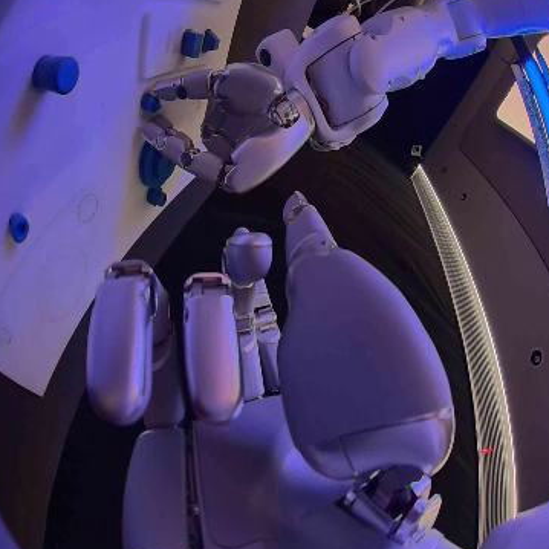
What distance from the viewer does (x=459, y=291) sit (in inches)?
62.90

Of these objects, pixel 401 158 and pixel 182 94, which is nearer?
pixel 182 94

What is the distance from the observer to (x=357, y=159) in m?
1.939

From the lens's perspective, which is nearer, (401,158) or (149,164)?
(149,164)

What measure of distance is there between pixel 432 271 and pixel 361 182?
0.991 metres

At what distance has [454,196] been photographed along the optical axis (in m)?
1.870

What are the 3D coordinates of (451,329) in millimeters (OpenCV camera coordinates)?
(1553, 402, 1348)

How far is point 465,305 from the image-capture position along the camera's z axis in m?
1.481

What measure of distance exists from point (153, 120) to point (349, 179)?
1712 millimetres

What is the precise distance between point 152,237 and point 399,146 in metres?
3.435

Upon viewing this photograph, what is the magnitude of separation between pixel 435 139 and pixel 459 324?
2.405 m

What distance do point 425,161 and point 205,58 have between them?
362.0 centimetres

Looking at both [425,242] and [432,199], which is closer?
[425,242]

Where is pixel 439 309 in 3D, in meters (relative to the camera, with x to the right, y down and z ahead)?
(1.404, 0.249, 1.378)

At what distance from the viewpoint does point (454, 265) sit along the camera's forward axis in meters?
1.735

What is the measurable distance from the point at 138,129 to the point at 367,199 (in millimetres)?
1772

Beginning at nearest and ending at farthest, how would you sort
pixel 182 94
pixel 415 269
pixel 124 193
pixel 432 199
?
pixel 182 94 → pixel 124 193 → pixel 415 269 → pixel 432 199

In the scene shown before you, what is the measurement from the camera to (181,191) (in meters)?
0.331

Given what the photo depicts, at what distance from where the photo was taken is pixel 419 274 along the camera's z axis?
1464 millimetres

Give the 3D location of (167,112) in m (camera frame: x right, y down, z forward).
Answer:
(-0.132, -0.153, 0.199)

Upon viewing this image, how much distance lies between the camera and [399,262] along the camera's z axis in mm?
1395

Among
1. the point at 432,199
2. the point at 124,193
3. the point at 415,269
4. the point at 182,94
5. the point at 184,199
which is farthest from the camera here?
the point at 432,199

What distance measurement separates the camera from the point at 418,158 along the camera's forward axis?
2.548 m
